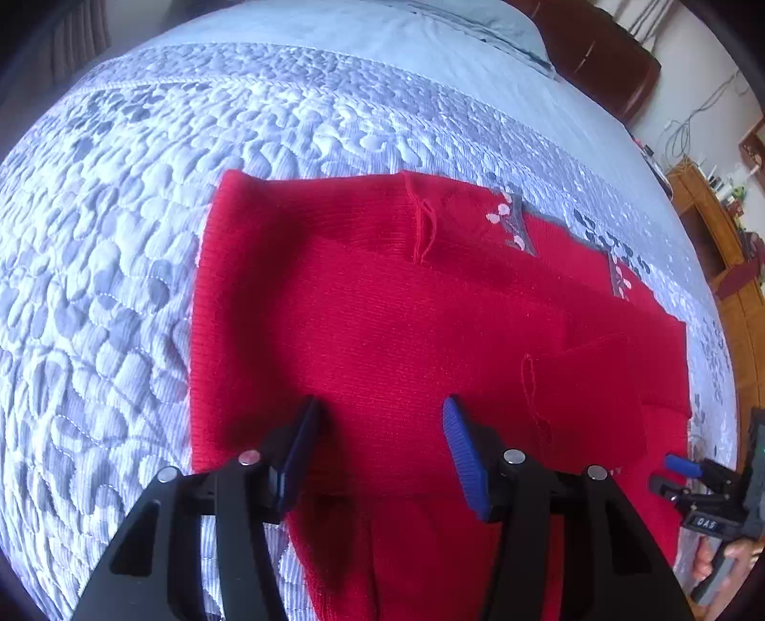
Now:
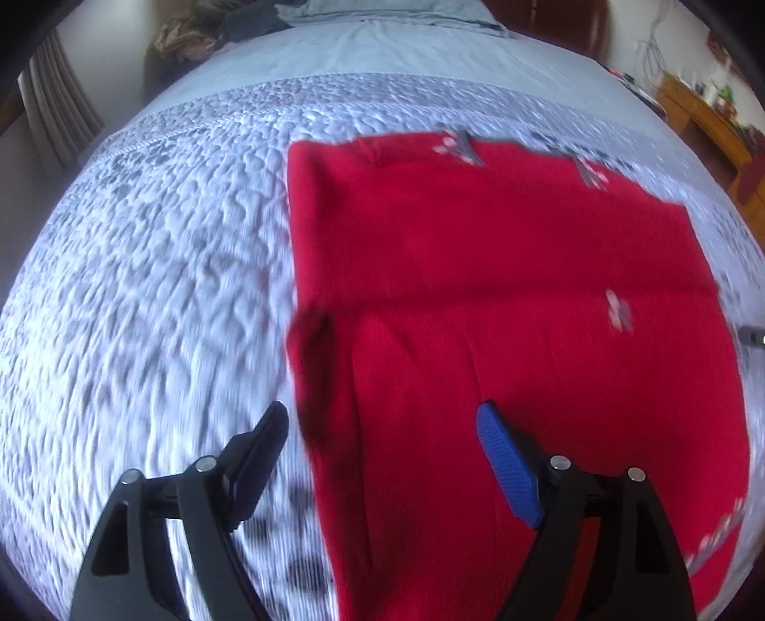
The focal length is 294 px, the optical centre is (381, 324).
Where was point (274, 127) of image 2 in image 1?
[294, 112]
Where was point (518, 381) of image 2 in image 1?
hidden
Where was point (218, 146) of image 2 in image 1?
[214, 118]
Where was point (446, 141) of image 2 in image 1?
[500, 208]
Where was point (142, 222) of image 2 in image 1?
[89, 215]
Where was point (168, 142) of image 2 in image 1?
[157, 90]
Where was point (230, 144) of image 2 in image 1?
[231, 120]
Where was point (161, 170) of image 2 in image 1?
[135, 131]
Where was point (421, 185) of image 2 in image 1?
[480, 285]
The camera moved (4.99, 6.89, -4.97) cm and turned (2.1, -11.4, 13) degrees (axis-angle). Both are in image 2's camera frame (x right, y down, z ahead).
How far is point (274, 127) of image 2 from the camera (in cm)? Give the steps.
Match in image 1: (294, 112)
Lens distortion: too large to triangulate
Estimated depth ≈ 25.5 cm
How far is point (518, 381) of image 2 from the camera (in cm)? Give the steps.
Match in image 1: hidden, so can't triangulate
Estimated depth ≈ 13.5 cm
